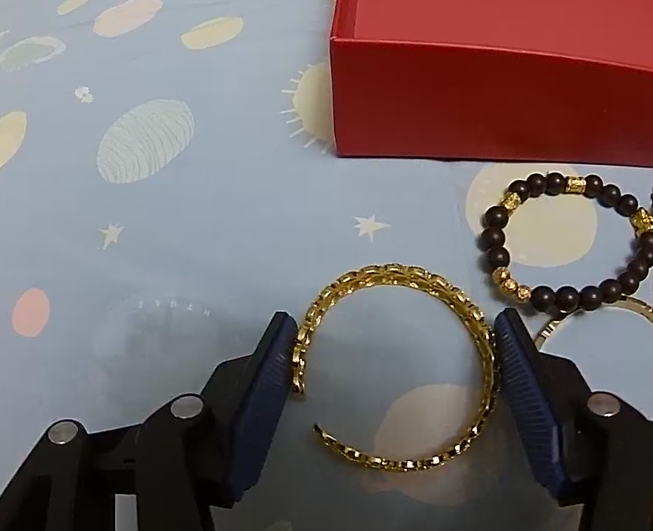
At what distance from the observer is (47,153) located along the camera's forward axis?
7.03 inches

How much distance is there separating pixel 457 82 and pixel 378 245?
57mm

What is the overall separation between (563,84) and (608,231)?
0.056 m

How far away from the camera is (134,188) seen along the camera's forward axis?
0.534 feet

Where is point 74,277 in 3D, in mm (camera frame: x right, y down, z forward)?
(-92, 7, 146)

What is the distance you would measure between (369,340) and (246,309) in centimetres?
3.8

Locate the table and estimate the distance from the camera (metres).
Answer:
(116,239), 0.152 metres

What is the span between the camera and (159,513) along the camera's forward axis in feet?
0.178

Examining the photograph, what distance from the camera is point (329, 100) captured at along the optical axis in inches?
6.99

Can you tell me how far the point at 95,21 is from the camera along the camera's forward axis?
0.239 metres

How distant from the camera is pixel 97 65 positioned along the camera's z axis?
21.0 centimetres

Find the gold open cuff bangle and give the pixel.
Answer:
(399, 376)

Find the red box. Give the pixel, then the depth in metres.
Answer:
(536,108), 0.129 metres

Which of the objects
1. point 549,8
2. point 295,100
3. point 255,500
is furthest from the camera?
point 549,8

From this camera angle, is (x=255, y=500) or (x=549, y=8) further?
(x=549, y=8)

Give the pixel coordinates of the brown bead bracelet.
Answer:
(570, 242)

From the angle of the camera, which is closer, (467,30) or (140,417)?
(140,417)

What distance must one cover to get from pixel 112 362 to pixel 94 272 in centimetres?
3.5

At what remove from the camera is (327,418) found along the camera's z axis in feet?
0.386

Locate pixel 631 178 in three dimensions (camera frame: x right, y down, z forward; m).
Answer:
(0.120, -0.032, 0.145)

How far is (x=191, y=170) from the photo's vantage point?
16.5 centimetres
